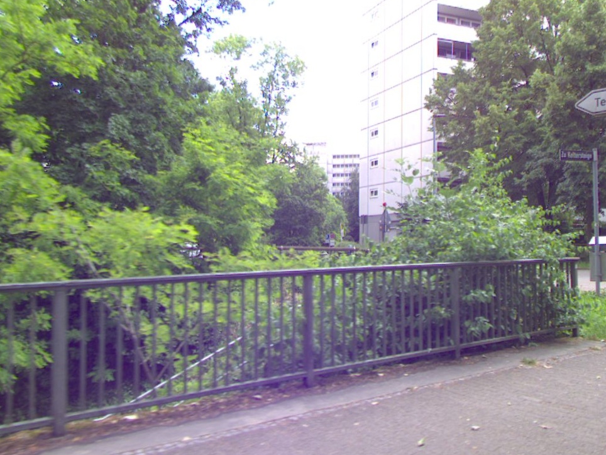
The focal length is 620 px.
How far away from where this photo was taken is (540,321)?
7562 mm

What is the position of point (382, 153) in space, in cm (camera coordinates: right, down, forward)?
(700, -620, 5482)

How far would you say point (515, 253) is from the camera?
7.42m

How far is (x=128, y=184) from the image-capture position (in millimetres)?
13857

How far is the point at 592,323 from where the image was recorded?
829 cm

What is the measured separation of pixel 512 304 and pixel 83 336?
854 cm

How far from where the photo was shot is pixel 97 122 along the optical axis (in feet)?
48.0

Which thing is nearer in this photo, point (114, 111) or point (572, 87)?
point (114, 111)

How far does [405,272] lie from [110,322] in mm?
7538

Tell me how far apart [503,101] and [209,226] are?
2489 cm

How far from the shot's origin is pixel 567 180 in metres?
28.6

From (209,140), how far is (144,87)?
8.46 feet

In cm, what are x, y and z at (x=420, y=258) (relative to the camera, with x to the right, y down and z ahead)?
(132, 33, 698)

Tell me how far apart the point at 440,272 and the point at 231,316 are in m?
8.14

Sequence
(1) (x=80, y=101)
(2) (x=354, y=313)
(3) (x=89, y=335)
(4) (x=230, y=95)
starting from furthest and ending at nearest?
(4) (x=230, y=95), (1) (x=80, y=101), (3) (x=89, y=335), (2) (x=354, y=313)

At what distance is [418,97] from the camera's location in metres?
49.7

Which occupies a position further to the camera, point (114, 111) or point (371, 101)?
point (371, 101)

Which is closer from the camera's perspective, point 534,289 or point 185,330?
point 534,289

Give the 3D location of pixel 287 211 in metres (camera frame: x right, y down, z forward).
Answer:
(-1.91, -1.97, 78.54)

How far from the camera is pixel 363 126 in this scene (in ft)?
191

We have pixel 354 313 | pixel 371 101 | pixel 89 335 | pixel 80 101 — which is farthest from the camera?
pixel 371 101

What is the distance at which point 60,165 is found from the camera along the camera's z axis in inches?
547

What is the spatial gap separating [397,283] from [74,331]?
7671 millimetres
